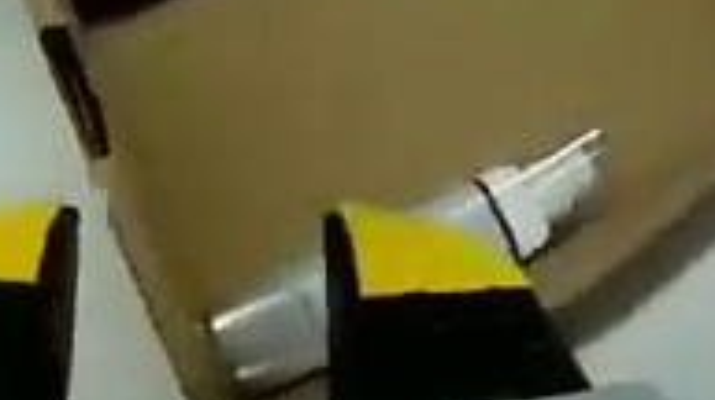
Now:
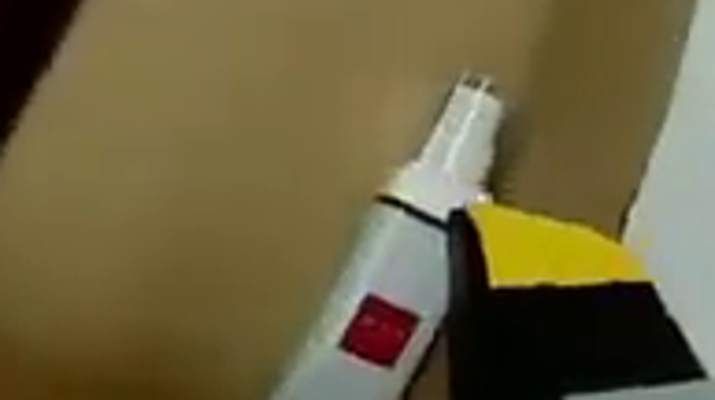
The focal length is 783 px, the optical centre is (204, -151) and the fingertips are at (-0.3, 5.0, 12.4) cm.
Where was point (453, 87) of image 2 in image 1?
[572, 140]
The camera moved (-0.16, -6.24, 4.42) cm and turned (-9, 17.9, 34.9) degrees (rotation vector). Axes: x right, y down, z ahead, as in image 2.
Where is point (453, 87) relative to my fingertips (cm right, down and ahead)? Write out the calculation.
Match in image 1: (572, 140)
Lens distortion: large, but it has little effect on this depth
With the camera's turn undone = (572, 140) rotated by (9, -17.9, -34.9) degrees = (362, -169)
Shift in y = -169 - 87 = -256 px
Pixels from centre = -169 - (-151) = -18 px
Depth = (focal length × move down - pixels from centre × move ahead) / shift = (783 × (-6.24) - (-18) × 4.42) / (-256) = (-4885.92 - (-79.56)) / (-256) = -4806.36 / (-256) = 18.8 cm
Right of the camera ≈ 6.4 cm
Down from the camera ≈ 6.1 cm
From the fingertips = (right, down, depth) - fingertips = (6.4, 6.1, 18.8) - (-0.3, 5.0, 12.4) = (6.7, 1.1, 6.4) cm
Would the fingertips close on that exact spot? no
